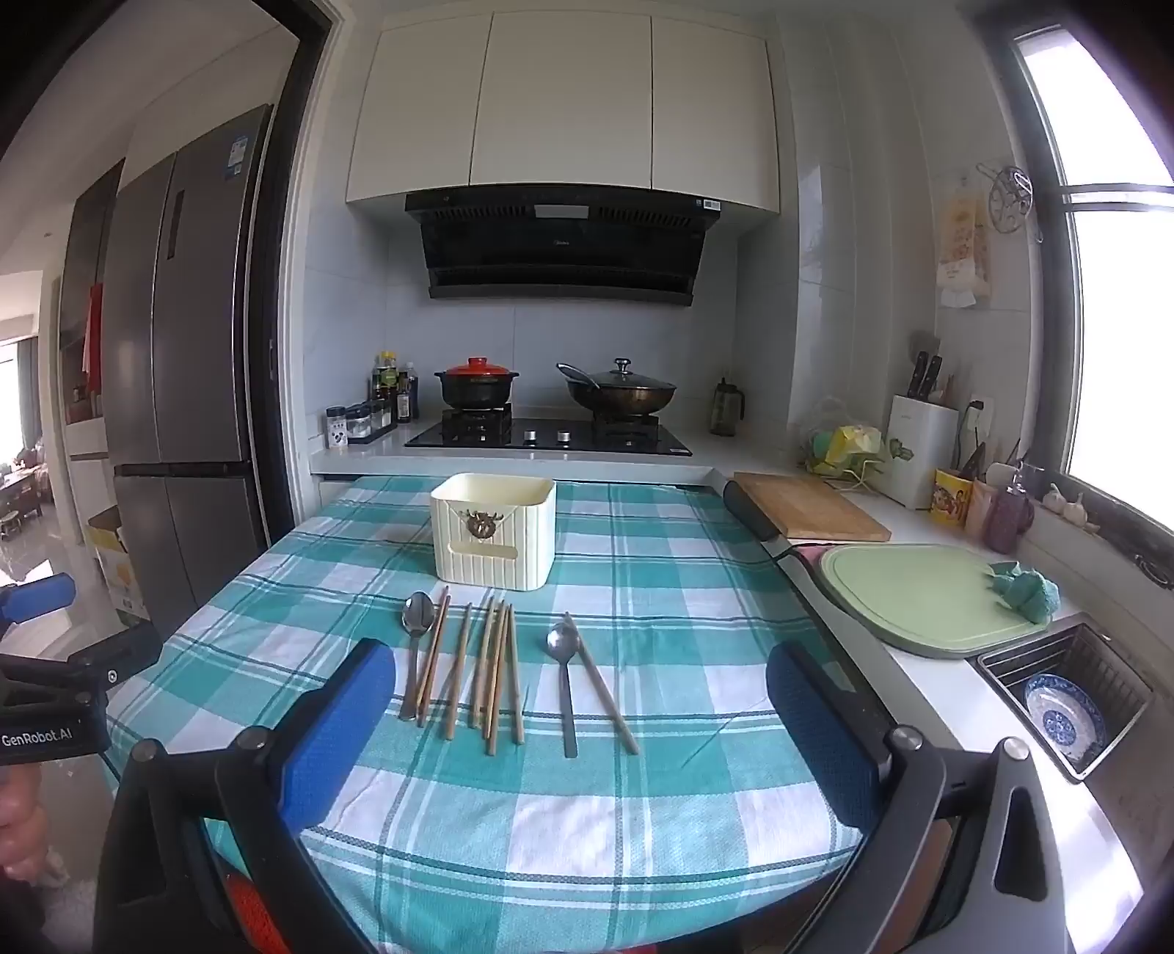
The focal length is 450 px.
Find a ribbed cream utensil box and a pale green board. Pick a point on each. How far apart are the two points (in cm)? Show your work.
Ribbed cream utensil box: at (491, 521), depth: about 57.4 cm
Pale green board: at (927, 597), depth: about 44.9 cm
Difference across the image: about 57.4 cm
Depth difference = 57.4 - 44.9 = 12.5 cm
Total distance = sqrt(difference across the image^2 + depth difference^2) = sqrt(57.4^2 + 12.5^2) = 58.7 cm
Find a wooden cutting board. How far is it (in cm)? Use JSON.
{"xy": [805, 508], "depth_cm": 73.9}
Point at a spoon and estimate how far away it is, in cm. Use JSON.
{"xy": [417, 617], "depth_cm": 50.7}
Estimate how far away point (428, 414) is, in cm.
155.4
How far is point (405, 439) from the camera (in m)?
1.187
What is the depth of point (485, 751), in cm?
34.4
